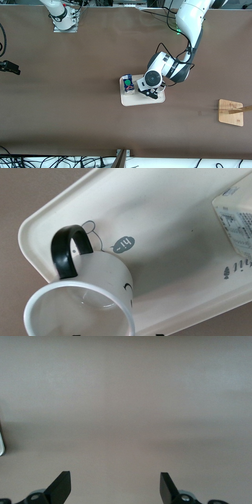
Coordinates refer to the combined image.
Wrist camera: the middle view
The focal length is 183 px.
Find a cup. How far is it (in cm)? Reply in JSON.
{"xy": [96, 300], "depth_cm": 24.2}
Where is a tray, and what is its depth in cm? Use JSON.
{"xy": [175, 201], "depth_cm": 19.0}
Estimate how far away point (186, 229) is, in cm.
20.3
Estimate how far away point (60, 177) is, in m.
0.185
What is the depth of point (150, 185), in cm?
18.4
